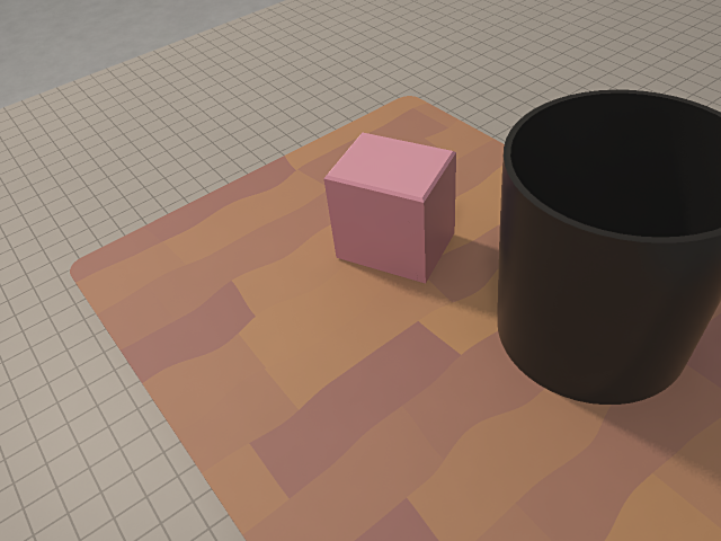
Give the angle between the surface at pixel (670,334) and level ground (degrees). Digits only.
87
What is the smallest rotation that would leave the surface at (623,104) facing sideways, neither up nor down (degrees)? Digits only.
1
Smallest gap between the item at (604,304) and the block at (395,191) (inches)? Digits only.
1.4
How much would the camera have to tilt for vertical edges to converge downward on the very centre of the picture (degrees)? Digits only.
45
